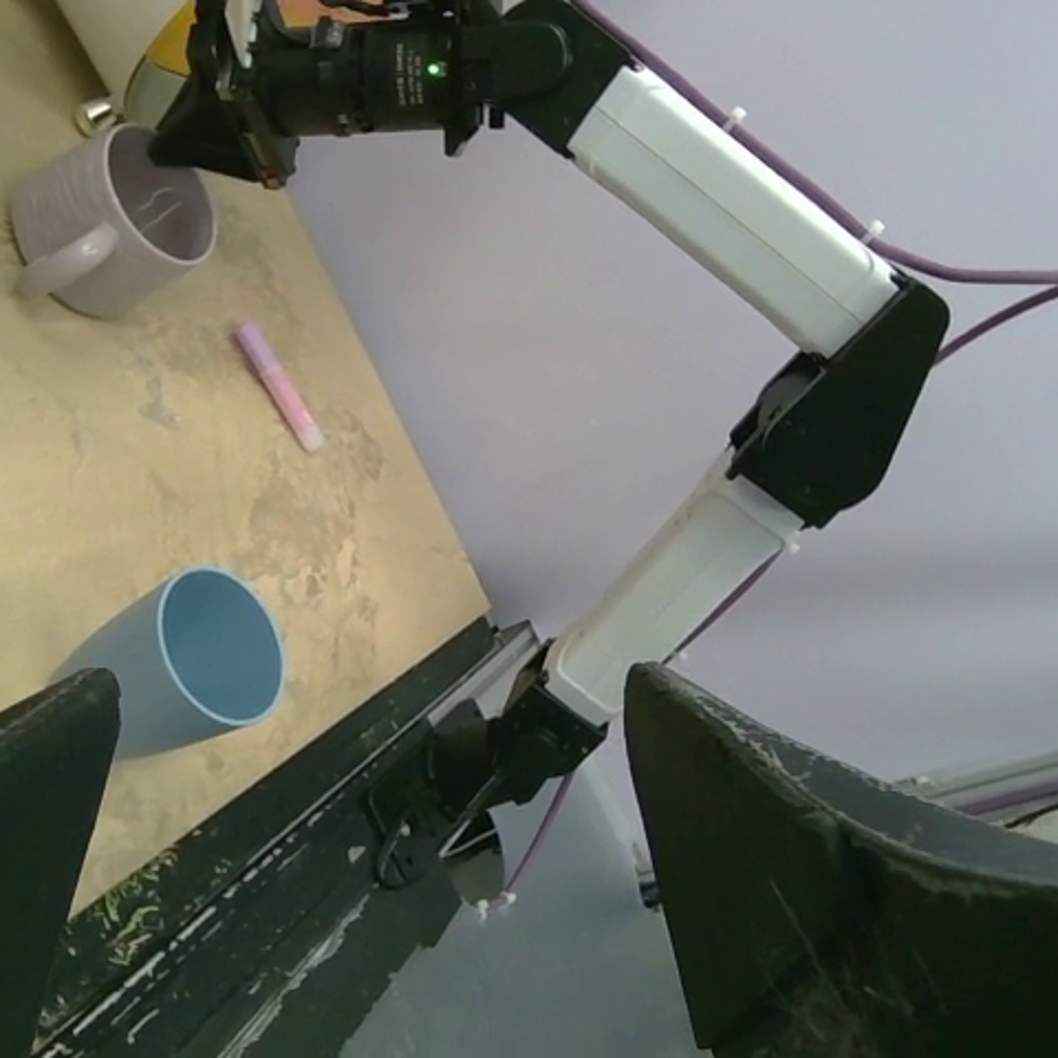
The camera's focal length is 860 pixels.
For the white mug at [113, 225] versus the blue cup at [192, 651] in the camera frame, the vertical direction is up.
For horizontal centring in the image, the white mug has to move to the right.
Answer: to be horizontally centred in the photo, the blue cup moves right.
